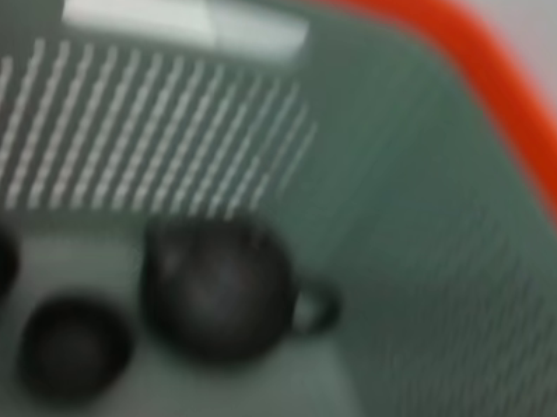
- I'm curious how wide the black teapot at 217,291 is. Use inches.
- ~2.7 inches.
